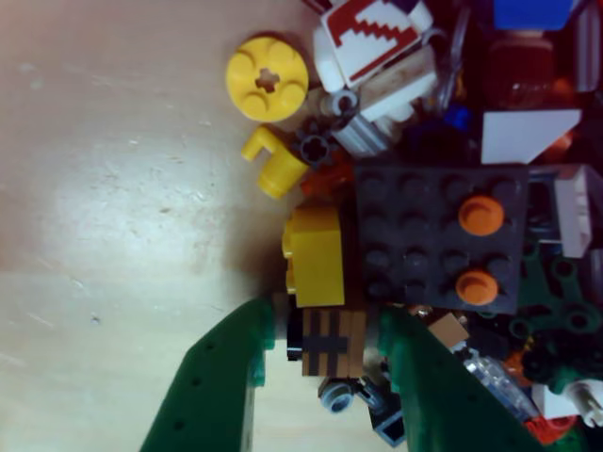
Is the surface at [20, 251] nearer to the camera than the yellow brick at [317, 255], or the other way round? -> yellow brick at [317, 255]
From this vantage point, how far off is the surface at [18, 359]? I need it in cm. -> 16.0
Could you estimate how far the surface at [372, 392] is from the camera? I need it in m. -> 0.161
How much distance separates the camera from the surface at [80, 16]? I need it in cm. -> 10.7
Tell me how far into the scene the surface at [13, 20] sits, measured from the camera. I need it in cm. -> 10.8
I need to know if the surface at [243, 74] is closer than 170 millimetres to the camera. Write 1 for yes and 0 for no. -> 1
